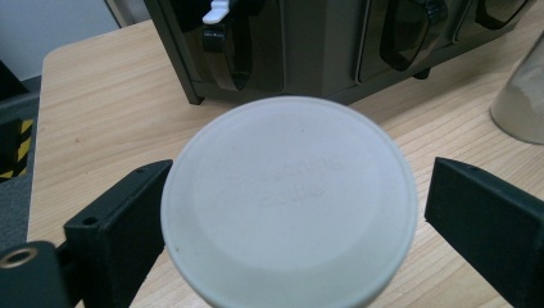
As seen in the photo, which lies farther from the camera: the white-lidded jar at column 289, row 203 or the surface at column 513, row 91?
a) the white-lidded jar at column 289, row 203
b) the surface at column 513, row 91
b
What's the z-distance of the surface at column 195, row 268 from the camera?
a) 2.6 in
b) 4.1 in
a
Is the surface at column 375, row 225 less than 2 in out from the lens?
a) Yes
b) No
b
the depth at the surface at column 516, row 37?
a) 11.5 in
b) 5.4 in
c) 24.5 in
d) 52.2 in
a
